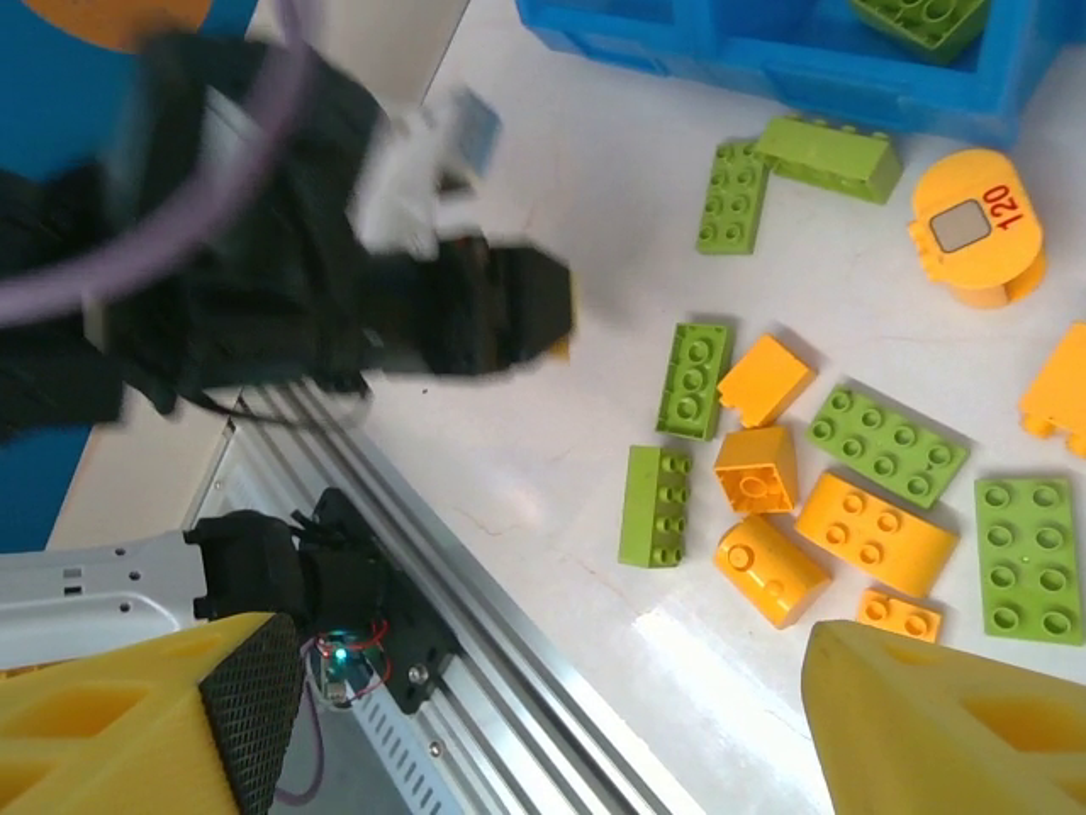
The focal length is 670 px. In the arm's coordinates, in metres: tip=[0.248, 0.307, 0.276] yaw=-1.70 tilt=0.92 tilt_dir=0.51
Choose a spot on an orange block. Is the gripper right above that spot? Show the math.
Orange block: at (774, 576)
Going straight down, the gripper lands at: (905, 590)
Gap right in the image ~ -0.052 m
Gap up in the image ~ 0.004 m
Image right, in the arm's axes = (cos(yaw), sin(yaw)) = (cos(-1.70), sin(-1.70)) = (-0.129, -0.992)
Image up, in the arm's axes = (-sin(yaw), cos(yaw)) = (0.992, -0.129)
Move = gap right * image right + gap up * image up = -0.052 * (-0.129, -0.992) + 0.004 * (0.992, -0.129) = (0.011, 0.051) m
New position = tip + move = (0.248, 0.307) + (0.011, 0.051) = (0.259, 0.358) m
Distance to move = sqrt(0.011**2 + 0.051**2) = 0.052 m
Lined up (within 0.02 m)? 0.052 >= 0.02, so no
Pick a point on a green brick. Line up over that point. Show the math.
Green brick: at (1024, 513)
Going straight down, the gripper lands at: (905, 590)
Gap right in the image ~ 0.045 m
Gap up in the image ~ 0.031 m
Image right, in the arm's axes = (cos(yaw), sin(yaw)) = (cos(-1.70), sin(-1.70)) = (-0.129, -0.992)
Image up, in the arm's axes = (-sin(yaw), cos(yaw)) = (0.992, -0.129)
Move = gap right * image right + gap up * image up = 0.045 * (-0.129, -0.992) + 0.031 * (0.992, -0.129) = (0.025, -0.049) m
New position = tip + move = (0.248, 0.307) + (0.025, -0.049) = (0.273, 0.258) m
Distance to move = sqrt(0.025**2 + (-0.049)**2) = 0.055 m
Already lined up (within 0.02 m)? 0.055 >= 0.02, so no
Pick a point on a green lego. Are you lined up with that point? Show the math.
Green lego: at (654, 510)
Going straight down, the gripper lands at: (905, 590)
Gap right in the image ~ -0.113 m
Gap up in the image ~ 0.038 m
Image right, in the arm's axes = (cos(yaw), sin(yaw)) = (cos(-1.70), sin(-1.70)) = (-0.129, -0.992)
Image up, in the arm's axes = (-sin(yaw), cos(yaw)) = (0.992, -0.129)
Move = gap right * image right + gap up * image up = -0.113 * (-0.129, -0.992) + 0.038 * (0.992, -0.129) = (0.052, 0.107) m
New position = tip + move = (0.248, 0.307) + (0.052, 0.107) = (0.300, 0.414) m
Distance to move = sqrt(0.052**2 + 0.107**2) = 0.119 m
Lined up (within 0.02 m)? 0.119 >= 0.02, so no
